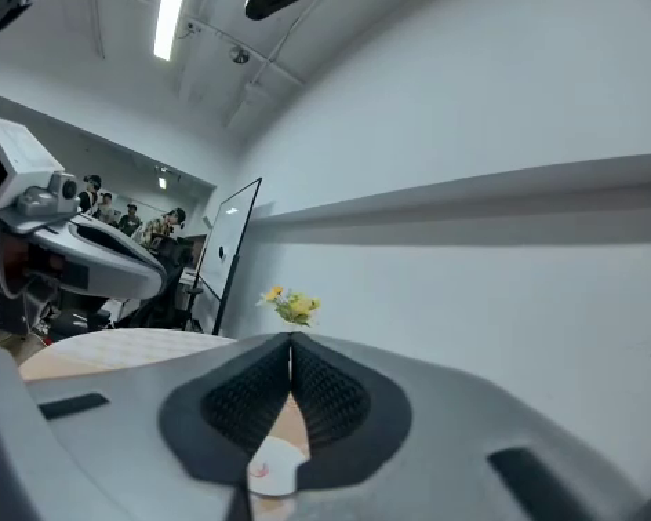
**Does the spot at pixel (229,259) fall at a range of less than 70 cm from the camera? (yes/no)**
No.

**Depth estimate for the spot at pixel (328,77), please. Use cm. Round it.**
I'd say 137 cm.

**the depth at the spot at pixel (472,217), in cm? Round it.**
The spot at pixel (472,217) sits about 64 cm away.

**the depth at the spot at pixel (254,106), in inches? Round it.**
About 90 in from the camera.

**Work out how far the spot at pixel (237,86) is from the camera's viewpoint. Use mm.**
2061 mm, roughly.

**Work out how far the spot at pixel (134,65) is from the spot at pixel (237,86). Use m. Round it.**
About 1.97 m apart.

